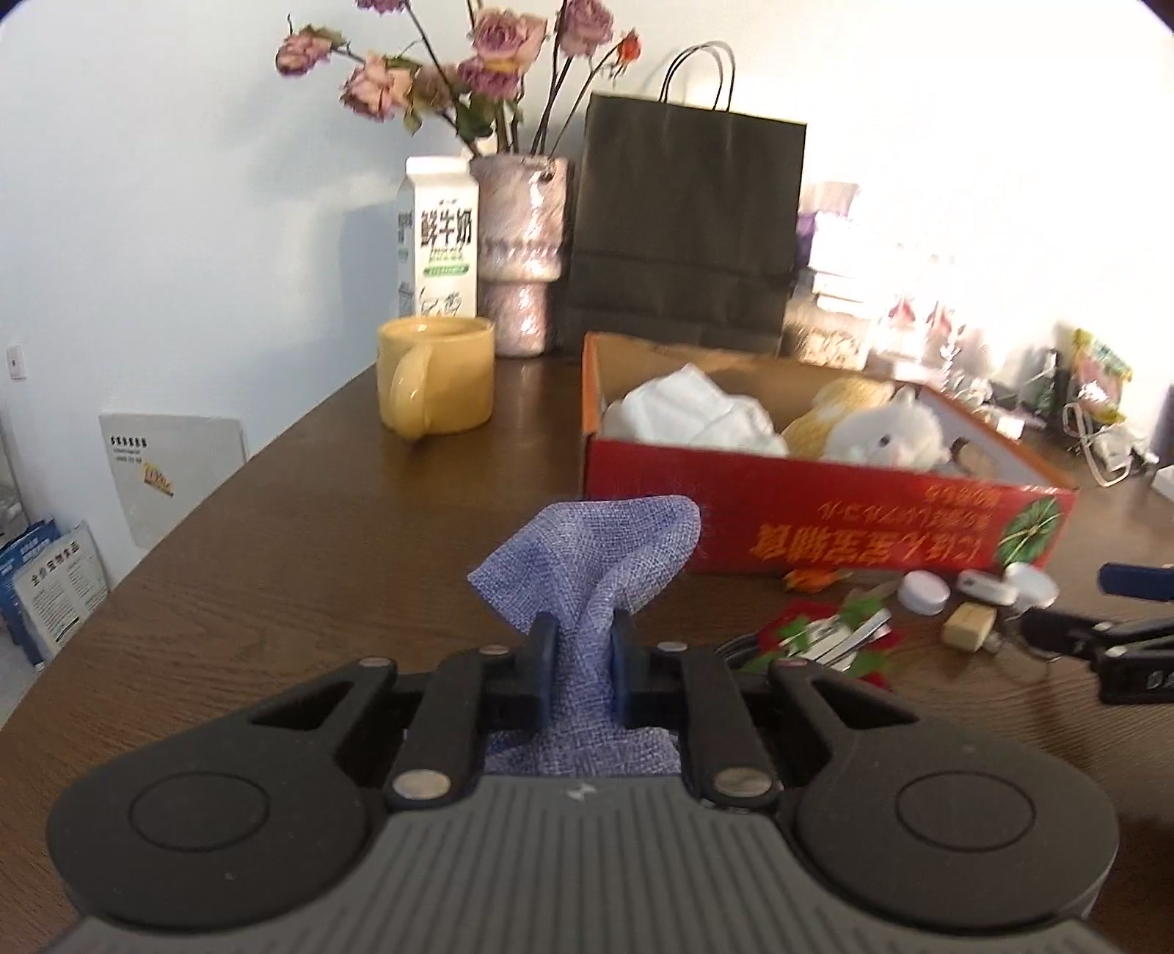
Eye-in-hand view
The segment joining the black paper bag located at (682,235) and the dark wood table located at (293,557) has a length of 20.2 in.
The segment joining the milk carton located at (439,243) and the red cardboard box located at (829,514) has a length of 18.4 in.
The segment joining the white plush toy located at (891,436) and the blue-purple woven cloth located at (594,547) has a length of 9.0 in.
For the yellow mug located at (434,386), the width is 3.7 in.
